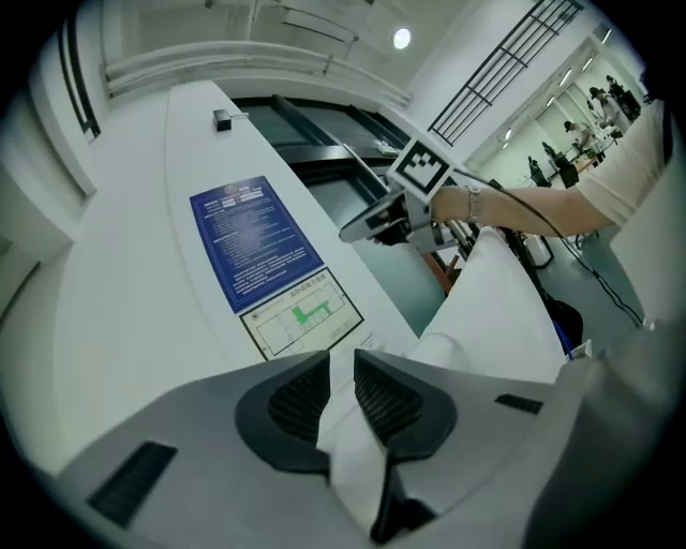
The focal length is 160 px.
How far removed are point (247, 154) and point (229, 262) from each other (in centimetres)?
55.1

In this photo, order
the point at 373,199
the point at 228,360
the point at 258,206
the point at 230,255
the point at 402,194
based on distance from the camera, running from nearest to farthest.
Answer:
the point at 402,194, the point at 228,360, the point at 230,255, the point at 258,206, the point at 373,199

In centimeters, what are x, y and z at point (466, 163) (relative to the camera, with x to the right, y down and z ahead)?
(354.5, -305.0, 339.0)

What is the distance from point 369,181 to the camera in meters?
1.422

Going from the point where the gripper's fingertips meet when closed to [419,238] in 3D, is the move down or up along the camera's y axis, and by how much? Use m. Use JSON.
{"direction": "up", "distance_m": 0.103}

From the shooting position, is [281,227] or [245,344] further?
[281,227]

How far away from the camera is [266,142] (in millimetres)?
674

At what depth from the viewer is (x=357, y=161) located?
1.382 m

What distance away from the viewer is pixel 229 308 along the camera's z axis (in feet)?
1.213

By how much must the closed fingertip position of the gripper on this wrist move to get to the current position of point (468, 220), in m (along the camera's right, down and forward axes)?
(0.183, -0.130, 0.090)

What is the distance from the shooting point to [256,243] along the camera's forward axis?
459 millimetres

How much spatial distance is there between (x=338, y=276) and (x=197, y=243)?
45.1cm

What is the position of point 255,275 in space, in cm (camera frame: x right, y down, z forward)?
(-24.0, 1.0, 42.6)

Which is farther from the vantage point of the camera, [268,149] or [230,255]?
[268,149]

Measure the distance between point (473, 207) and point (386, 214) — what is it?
0.130 m

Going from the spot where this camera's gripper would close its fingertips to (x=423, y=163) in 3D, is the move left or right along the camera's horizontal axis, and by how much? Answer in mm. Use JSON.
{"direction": "right", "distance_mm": 92}

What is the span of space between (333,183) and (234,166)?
1.011 m

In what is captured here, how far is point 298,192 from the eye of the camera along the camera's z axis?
606 mm

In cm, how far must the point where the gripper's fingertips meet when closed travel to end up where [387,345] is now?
45.7

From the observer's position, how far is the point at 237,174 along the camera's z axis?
0.529 metres

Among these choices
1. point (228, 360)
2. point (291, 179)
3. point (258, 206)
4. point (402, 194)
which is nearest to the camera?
point (402, 194)

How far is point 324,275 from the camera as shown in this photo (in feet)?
1.667

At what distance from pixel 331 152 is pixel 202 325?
5.105 feet

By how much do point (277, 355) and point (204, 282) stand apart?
278mm

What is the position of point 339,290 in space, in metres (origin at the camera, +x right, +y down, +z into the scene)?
(-0.006, 0.059, 0.508)

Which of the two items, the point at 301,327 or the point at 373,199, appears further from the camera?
the point at 373,199

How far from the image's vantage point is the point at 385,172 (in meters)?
1.641
